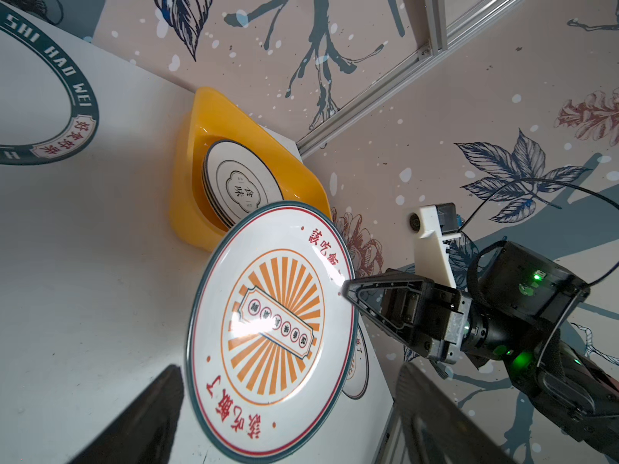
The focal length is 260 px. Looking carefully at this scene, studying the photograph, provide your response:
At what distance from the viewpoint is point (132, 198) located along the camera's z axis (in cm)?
29.6

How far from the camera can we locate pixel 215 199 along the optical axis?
0.360 metres

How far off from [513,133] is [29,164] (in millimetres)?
784

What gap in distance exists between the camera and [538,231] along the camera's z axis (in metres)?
0.567

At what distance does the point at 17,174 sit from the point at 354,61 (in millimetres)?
626

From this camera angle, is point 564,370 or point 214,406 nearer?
point 214,406

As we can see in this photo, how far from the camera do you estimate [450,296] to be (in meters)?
0.259

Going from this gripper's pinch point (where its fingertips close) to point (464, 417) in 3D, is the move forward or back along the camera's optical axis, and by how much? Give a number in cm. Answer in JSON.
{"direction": "back", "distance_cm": 2.1}

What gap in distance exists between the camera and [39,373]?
0.185m

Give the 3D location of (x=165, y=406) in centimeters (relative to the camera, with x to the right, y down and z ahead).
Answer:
(-4.5, 5.1, 7.9)

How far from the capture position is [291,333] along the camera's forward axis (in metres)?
0.221

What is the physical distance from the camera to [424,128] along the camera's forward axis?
66.9 cm

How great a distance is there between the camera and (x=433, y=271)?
28.7 centimetres

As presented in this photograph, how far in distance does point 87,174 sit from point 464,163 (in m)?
0.702

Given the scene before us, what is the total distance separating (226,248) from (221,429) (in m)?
0.099

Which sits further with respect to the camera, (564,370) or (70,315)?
(564,370)

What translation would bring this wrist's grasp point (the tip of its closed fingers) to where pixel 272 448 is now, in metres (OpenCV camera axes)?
(-0.018, 0.092, 0.088)

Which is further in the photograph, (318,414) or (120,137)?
(120,137)

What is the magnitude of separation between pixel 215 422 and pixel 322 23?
22.84 inches

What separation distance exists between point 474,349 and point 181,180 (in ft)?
1.187

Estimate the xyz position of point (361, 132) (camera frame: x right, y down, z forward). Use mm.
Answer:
(146, -265, 750)

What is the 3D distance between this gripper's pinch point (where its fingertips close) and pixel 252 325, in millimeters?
99

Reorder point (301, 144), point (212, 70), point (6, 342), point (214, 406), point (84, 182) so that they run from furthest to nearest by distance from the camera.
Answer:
point (301, 144) → point (212, 70) → point (84, 182) → point (6, 342) → point (214, 406)

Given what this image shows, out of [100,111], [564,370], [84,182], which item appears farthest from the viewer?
[100,111]

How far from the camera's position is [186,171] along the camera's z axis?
28.7cm

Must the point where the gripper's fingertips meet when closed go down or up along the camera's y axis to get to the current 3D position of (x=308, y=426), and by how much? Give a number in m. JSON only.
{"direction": "down", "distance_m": 0.099}

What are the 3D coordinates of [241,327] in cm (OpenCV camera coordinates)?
(-4.7, 6.1, 17.8)
